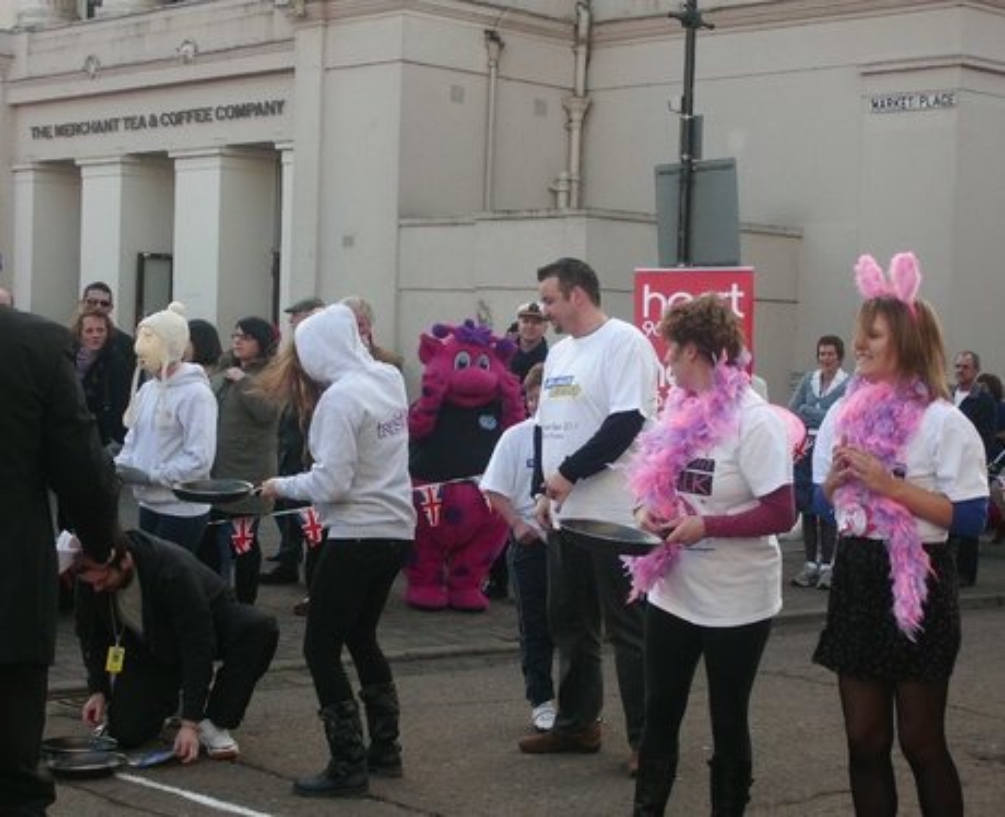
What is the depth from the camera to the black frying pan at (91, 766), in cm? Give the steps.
Opposite edges: (47, 765), (125, 762)
True size across the line of sight ≈ 29.7 cm
Apparent size = sqrt((125 - 47)^2 + (765 - 762)^2) = 78 px
Focal length ≈ 1790 px
Depth = focal length * true size / apparent size = 1790 * 29.7 / 78 = 681.6 cm
